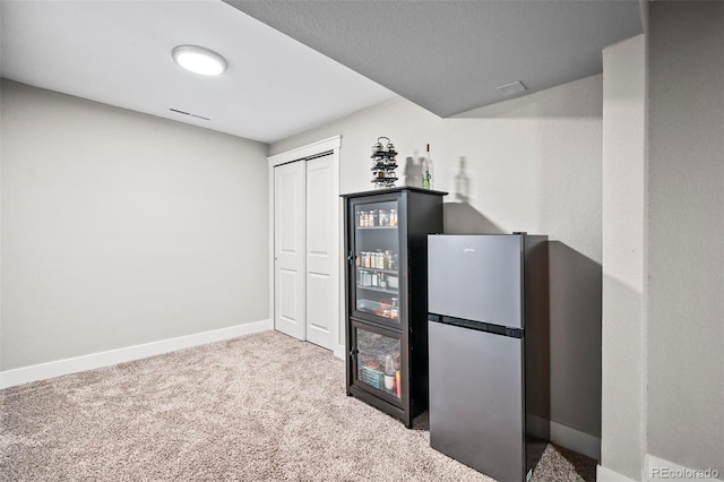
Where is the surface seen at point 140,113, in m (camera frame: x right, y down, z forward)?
(-2.31, -1.33, 3.45)

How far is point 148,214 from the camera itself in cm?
354

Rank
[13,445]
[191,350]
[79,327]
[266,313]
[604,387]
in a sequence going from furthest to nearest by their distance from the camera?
1. [266,313]
2. [191,350]
3. [79,327]
4. [13,445]
5. [604,387]

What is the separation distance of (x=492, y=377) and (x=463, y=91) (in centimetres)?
174

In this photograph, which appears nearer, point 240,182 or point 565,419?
point 565,419

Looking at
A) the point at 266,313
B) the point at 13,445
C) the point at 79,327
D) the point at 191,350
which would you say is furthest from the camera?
the point at 266,313

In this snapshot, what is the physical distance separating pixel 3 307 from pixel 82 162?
138cm

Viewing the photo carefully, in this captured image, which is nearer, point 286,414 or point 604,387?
point 604,387

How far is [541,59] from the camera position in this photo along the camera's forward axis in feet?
5.74

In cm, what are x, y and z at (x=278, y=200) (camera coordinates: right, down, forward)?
(-111, -53, 441)

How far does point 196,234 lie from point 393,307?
2671mm

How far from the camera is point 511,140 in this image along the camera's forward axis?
225 centimetres

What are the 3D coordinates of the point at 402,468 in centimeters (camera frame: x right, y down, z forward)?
(22, 125, 181)

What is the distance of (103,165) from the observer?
10.6 ft

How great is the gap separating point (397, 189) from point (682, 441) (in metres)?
2.03

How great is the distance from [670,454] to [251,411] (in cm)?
250

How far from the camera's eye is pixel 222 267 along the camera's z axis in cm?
411

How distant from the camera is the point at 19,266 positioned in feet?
9.27

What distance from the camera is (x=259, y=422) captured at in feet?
7.43

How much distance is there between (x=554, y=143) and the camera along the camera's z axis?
2.06 meters

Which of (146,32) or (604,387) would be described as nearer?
(604,387)

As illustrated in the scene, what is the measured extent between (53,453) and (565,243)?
130 inches

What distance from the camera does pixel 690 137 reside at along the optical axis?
5.42 feet
